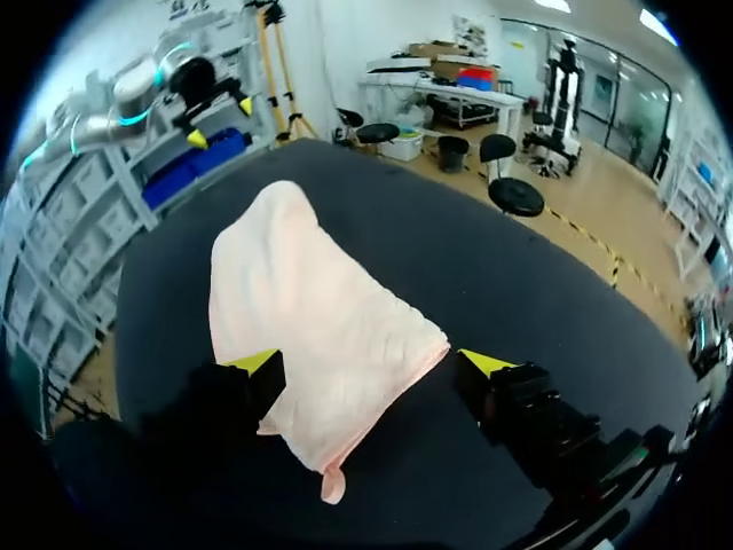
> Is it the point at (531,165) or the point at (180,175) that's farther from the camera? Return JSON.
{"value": "point at (531,165)"}
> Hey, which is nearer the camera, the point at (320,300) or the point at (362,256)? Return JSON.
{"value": "point at (320,300)"}
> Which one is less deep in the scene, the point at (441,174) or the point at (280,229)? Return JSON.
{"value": "point at (280,229)"}
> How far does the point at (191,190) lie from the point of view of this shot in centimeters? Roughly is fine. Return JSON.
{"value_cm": 139}
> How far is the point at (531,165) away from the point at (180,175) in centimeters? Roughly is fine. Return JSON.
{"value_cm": 308}
